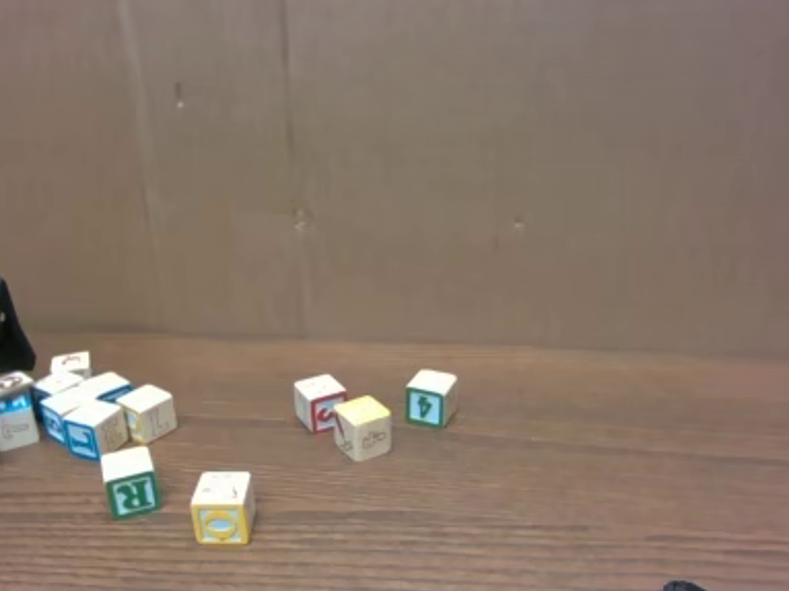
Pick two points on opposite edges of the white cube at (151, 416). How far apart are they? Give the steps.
True span: about 3.8 cm
Opposite edges: (142, 388), (158, 437)
Apparent span = sqrt((158 - 142)^2 + (437 - 388)^2) = 52 px
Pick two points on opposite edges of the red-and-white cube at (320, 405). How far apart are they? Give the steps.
True span: about 4.1 cm
Opposite edges: (320, 375), (320, 431)
Apparent span = 431 - 375 = 56 px
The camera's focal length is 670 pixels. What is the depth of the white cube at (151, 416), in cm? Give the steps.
Distance from the camera = focal length * true span / apparent span = 670 * 3.8 / 52 = 49.0 cm
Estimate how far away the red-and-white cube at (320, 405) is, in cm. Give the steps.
Distance from the camera = focal length * true span / apparent span = 670 * 4.1 / 56 = 49.1 cm
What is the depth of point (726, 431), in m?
0.467
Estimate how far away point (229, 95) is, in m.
0.569
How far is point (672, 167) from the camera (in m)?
0.522
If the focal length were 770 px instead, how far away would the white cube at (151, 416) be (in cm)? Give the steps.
Distance from the camera = focal length * true span / apparent span = 770 * 3.8 / 52 = 56.3 cm
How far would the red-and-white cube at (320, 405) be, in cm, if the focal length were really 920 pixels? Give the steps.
Distance from the camera = focal length * true span / apparent span = 920 * 4.1 / 56 = 67.4 cm
